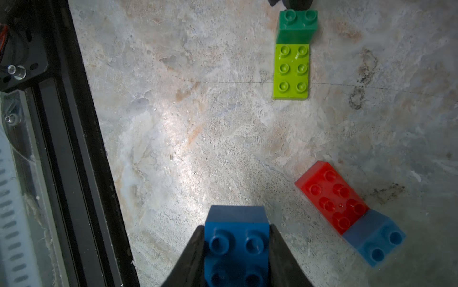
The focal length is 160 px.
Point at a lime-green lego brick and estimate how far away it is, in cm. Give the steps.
Pixel: (291, 54)
Edge pixels: (290, 99), (292, 44)
Span in pixels = sqrt((292 - 290)**2 + (99 - 44)**2) = 55 px
Real span ~ 5.1 cm
Distance from the camera = focal length * real span / span in pixels = 160 * 5.1 / 55 = 14.8 cm
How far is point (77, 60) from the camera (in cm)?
18.5
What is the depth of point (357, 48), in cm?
15.2
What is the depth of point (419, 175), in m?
0.14
